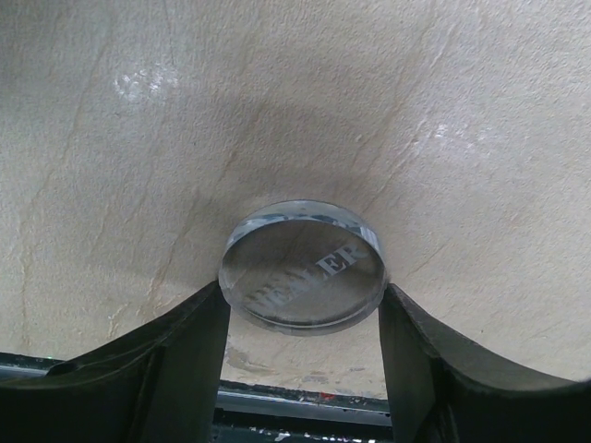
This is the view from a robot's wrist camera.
Is the spot at (x=196, y=369) more distant from the camera than 5.4 inches? Answer yes or no. -> No.
Between the spot at (x=492, y=302) and the spot at (x=147, y=257), what's the distance? -> Best guess: 5.2 inches.
Work out how much farther the spot at (x=147, y=257) lies from the camera than the spot at (x=453, y=142) does. -> 1.3 inches behind.
The spot at (x=199, y=53) closer than 10 inches to the lens? Answer yes or no. -> Yes.
is the spot at (x=492, y=302) closer than 10 inches to the camera
Answer yes or no. -> Yes.
So how far away from us is the spot at (x=416, y=356) in this picture? -> It's roughly 3.4 inches from the lens.
What's the z-distance of the spot at (x=266, y=29) from the camera? -> Around 3.8 inches.
Distance from the spot at (x=453, y=142) to the spot at (x=266, y=29)? -> Roughly 2.4 inches in a straight line.
